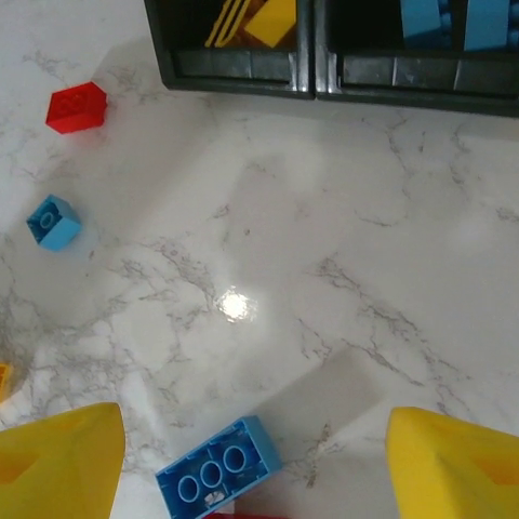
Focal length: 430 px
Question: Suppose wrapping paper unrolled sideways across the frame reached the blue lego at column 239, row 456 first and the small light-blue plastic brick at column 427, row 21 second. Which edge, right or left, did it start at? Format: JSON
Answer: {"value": "left"}

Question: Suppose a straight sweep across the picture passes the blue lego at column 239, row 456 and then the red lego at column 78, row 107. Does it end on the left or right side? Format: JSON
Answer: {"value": "left"}

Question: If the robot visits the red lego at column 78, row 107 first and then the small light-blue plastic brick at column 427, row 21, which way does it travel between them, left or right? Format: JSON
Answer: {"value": "right"}

